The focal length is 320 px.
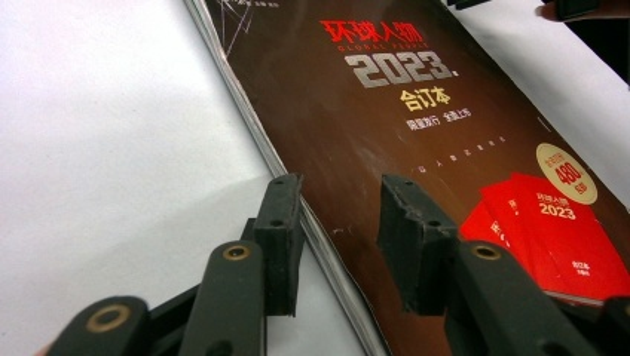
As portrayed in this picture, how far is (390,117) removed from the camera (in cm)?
15.8

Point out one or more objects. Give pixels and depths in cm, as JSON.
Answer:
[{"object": "book", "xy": [416, 111], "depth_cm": 16.9}]

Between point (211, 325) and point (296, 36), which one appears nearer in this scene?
point (211, 325)

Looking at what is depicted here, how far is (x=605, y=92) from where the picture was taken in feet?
1.006

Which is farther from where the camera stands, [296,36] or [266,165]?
[296,36]

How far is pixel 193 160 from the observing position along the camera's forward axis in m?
0.120

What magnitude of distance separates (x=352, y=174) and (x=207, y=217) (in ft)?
0.176

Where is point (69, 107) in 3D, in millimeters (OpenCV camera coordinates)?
(-89, -26, 116)

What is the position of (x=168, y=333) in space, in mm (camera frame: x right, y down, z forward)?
(-27, 29, 60)

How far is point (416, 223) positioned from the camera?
0.072 metres

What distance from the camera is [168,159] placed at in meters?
0.122

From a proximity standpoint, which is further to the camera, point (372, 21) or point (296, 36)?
point (372, 21)

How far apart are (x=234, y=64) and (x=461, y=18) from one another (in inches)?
9.59

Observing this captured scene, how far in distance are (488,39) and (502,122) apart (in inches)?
4.67

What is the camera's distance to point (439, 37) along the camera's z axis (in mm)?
243

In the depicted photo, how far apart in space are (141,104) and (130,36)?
0.037 meters

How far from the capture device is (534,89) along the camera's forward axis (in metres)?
0.249

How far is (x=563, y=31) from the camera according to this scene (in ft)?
1.217
